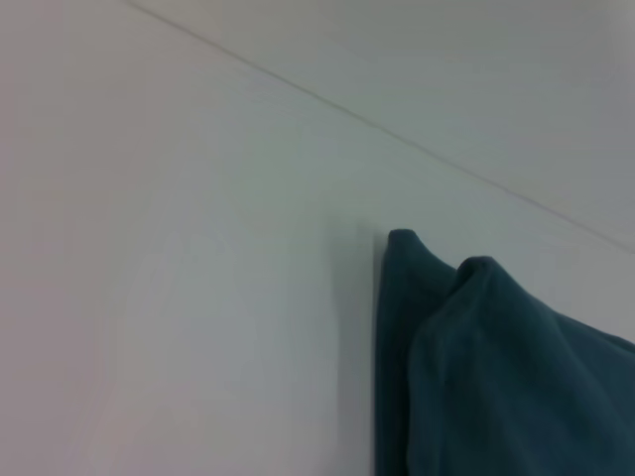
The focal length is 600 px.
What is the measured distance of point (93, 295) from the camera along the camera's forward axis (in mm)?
214

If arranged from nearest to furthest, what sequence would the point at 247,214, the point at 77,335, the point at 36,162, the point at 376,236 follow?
the point at 77,335 < the point at 36,162 < the point at 247,214 < the point at 376,236

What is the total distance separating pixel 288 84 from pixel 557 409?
0.710ft

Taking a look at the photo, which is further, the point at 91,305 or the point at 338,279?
the point at 338,279

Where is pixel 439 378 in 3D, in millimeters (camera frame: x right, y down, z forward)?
(54, 57, 254)

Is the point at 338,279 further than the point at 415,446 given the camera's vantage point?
Yes

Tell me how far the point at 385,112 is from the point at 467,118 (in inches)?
3.12

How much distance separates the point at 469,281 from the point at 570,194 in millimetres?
214

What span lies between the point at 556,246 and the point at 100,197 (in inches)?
10.99

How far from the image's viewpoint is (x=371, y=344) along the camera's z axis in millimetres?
265

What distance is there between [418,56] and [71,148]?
11.01 inches

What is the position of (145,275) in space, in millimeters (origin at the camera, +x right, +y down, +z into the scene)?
(-63, 12, 229)

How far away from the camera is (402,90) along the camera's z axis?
1.318 feet

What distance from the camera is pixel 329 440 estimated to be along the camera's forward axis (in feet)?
0.749

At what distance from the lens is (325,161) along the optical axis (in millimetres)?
321

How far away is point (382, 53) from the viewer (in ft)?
1.368

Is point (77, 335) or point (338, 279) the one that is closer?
point (77, 335)

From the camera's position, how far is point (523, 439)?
0.848 feet

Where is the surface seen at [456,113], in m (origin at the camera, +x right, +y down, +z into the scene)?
(0.101, -0.089, 0.420)

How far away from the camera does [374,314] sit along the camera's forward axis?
0.904ft

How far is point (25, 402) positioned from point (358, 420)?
12.1cm

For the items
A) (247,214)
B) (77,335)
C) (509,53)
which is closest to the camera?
(77,335)

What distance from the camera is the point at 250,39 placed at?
34.9 centimetres
